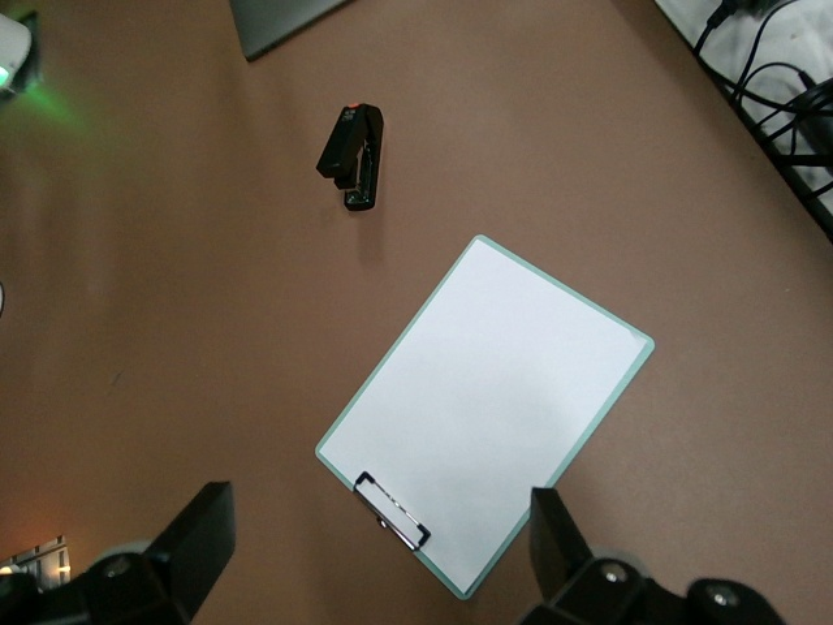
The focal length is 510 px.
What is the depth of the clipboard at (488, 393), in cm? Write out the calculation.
True span ~ 30.5 cm
Endpoints: (389, 527), (567, 287)
Span in pixels = sqrt((567 - 389)**2 + (527 - 287)**2) = 299 px
Depth = focal length * true span / span in pixels = 510 * 30.5 / 299 = 52.0 cm
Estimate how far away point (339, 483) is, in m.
0.55
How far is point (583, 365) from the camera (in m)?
0.50
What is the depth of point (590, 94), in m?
0.58
